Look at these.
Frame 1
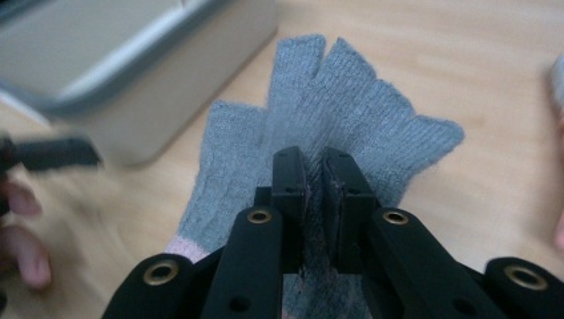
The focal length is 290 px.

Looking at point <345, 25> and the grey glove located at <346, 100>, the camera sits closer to the grey glove located at <346, 100>.
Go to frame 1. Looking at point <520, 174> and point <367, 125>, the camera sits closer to point <367, 125>.
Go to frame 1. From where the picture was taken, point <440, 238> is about 187 mm away.
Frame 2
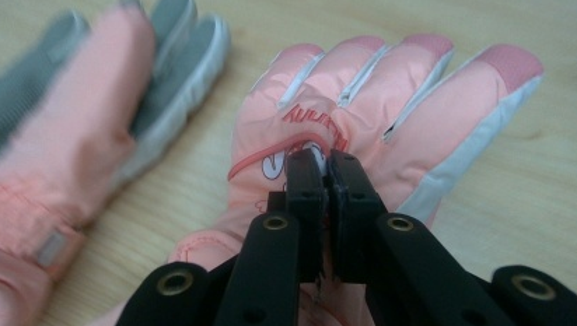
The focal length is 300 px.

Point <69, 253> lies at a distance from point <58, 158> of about 42 mm.
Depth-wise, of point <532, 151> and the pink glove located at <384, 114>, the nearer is the pink glove located at <384, 114>.
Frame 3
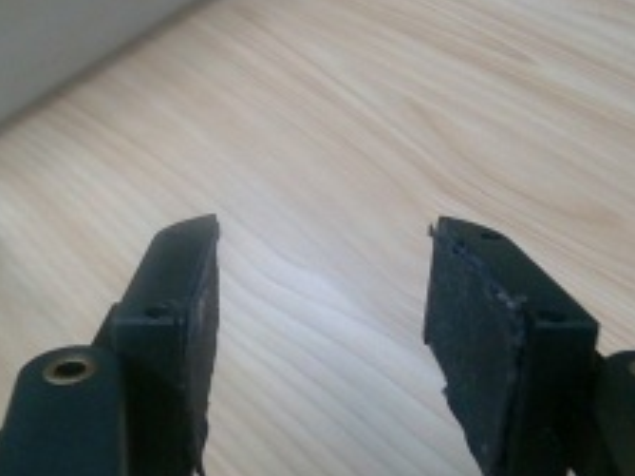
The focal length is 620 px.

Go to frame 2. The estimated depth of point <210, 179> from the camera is 167 mm.
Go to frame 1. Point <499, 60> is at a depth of 273 mm.
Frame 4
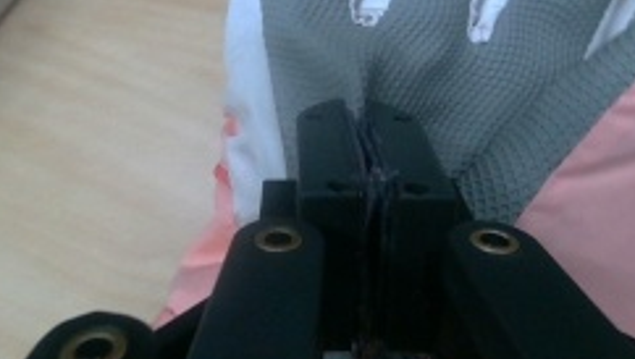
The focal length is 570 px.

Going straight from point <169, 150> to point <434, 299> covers 201 mm.
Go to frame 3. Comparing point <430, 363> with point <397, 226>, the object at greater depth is point <397, 226>.
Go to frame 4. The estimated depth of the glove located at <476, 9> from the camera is 130 mm.
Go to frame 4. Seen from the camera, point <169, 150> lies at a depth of 261 mm.
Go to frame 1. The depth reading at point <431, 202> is 201 mm.
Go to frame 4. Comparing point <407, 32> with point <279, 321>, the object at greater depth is point <407, 32>.
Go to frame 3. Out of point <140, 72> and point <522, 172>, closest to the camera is point <522, 172>.
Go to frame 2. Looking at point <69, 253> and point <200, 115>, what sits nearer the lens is point <69, 253>.
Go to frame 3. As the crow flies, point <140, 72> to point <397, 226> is 154 mm.
